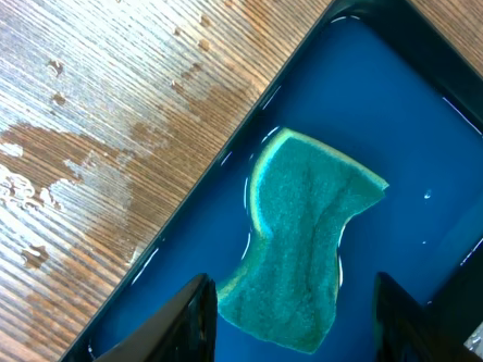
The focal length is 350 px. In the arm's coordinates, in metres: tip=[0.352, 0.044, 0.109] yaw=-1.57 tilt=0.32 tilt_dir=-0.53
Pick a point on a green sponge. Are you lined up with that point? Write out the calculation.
Green sponge: at (311, 188)
Where the gripper would land: (263, 199)
Offset right in the image ≈ 0.025 m
Offset up in the image ≈ 0.005 m
Image right, in the arm's axes = (cos(yaw), sin(yaw)) = (cos(-1.57), sin(-1.57)) = (0.001, -1.000)
Image up, in the arm's axes = (-sin(yaw), cos(yaw)) = (1.000, 0.001)
Move = offset right · image right + offset up · image up = 0.025 · (0.001, -1.000) + 0.005 · (1.000, 0.001) = (0.005, -0.025) m
Target = tip + move = (0.352, 0.044) + (0.005, -0.025) = (0.357, 0.019) m
Distance to move = √(0.005² + (-0.025)²) = 0.025 m
Lined up (within 0.02 m)? 0.025 ≥ 0.02, so no
